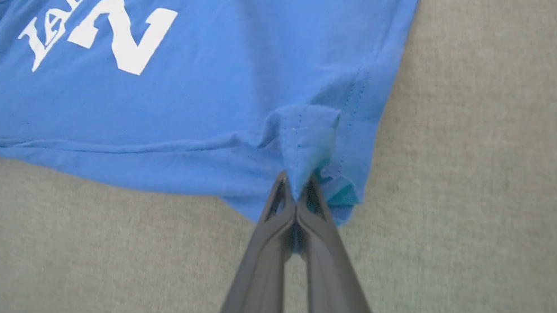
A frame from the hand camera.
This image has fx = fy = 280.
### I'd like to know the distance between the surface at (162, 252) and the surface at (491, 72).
It comes to 225mm.

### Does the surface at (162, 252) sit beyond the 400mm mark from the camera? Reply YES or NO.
NO

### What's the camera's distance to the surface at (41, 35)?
It's about 242mm away.

